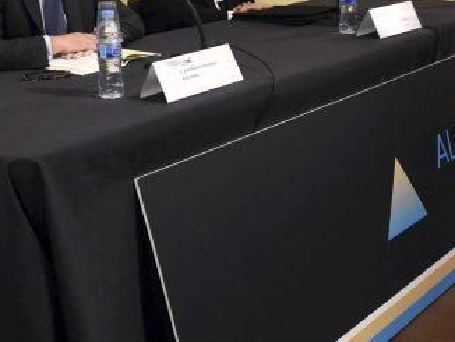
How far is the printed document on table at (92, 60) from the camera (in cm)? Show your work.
Endpoints: (48, 70), (158, 53)
Real span ≈ 27.4 cm
Span in the image = √((158 − 48)² + (70 − 53)²) = 111 px
Focal length ≈ 810 px
Depth = focal length × real span / span in the image = 810 × 27.4 / 111 = 199.9 cm
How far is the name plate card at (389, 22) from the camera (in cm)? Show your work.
Endpoints: (356, 32), (418, 17)
Real span ≈ 18.1 cm
Span in the image = √((418 − 356)² + (32 − 17)²) = 64 px
Depth = focal length × real span / span in the image = 810 × 18.1 / 64 = 229.1 cm
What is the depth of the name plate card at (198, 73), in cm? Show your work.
Endpoints: (139, 94), (238, 63)
Real span ≈ 21.1 cm
Span in the image = √((238 − 139)² + (94 − 63)²) = 104 px
Depth = focal length × real span / span in the image = 810 × 21.1 / 104 = 164.3 cm
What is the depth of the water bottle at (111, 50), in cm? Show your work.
Endpoints: (108, 1), (111, 99)
Real span ≈ 20.1 cm
Span in the image = √((111 − 108)² + (99 − 1)²) = 98 px
Depth = focal length × real span / span in the image = 810 × 20.1 / 98 = 166.1 cm
